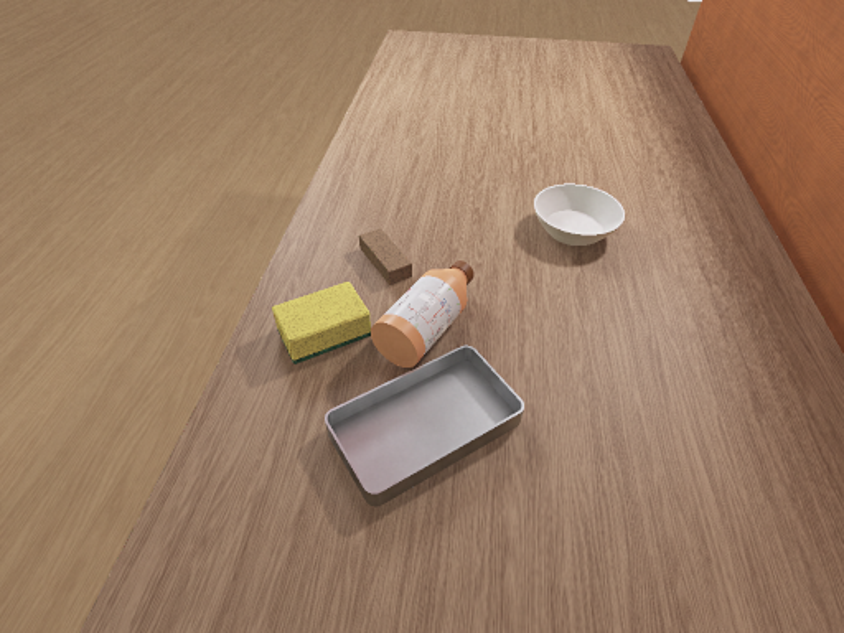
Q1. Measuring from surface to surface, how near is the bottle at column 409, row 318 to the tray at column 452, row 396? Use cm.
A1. 0.7

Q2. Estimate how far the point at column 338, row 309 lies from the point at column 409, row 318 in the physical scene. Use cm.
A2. 9.0

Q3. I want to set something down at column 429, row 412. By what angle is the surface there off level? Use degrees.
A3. 0

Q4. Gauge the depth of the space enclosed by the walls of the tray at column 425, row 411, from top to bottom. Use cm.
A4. 2.3

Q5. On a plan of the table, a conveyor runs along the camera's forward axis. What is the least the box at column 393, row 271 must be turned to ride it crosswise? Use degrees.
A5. 60

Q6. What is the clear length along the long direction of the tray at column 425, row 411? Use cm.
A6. 17.0

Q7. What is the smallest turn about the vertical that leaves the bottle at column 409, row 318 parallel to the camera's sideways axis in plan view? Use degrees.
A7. 57

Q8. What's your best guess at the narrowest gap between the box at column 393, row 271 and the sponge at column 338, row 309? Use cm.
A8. 5.6

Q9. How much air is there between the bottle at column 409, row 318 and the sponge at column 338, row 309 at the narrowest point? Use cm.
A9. 1.5

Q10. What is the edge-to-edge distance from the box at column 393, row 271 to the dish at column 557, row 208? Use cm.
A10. 19.2

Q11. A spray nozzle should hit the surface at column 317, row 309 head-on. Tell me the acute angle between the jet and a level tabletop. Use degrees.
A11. 90

